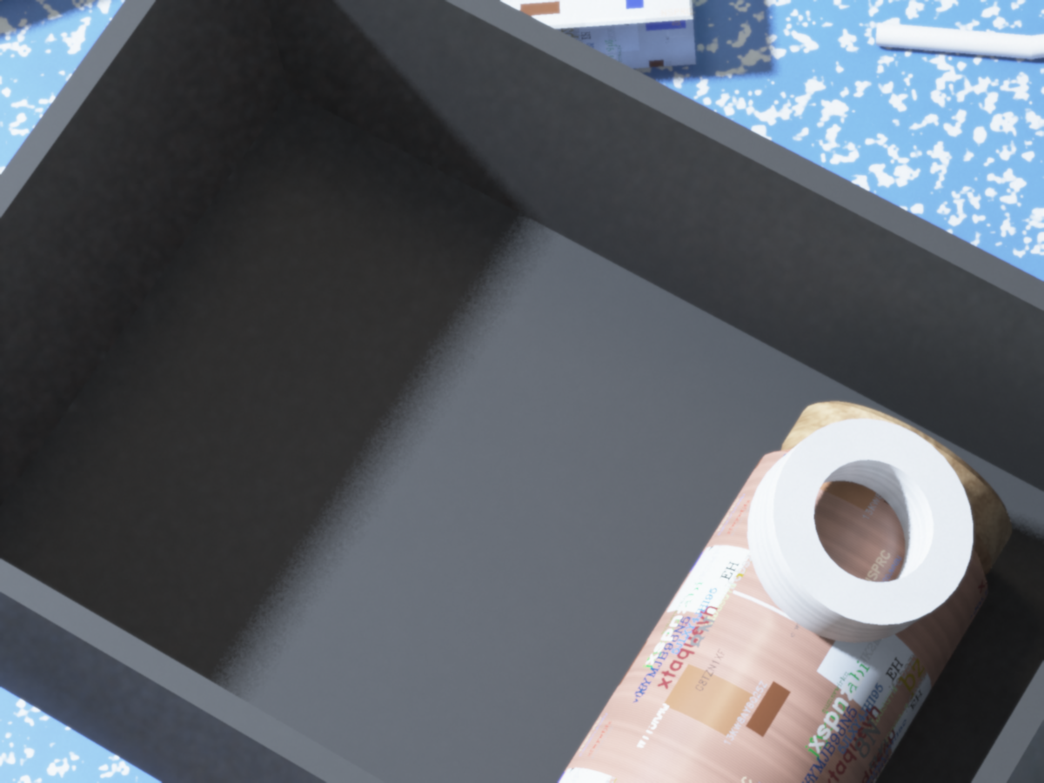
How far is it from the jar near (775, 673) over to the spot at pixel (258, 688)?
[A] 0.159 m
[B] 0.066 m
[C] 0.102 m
[A] 0.159 m
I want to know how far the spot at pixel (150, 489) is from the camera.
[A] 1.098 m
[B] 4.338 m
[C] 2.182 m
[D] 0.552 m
[A] 1.098 m
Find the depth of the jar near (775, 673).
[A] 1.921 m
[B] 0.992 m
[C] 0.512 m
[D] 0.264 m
[B] 0.992 m
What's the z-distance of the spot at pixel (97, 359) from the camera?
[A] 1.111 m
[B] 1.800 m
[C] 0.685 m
[A] 1.111 m
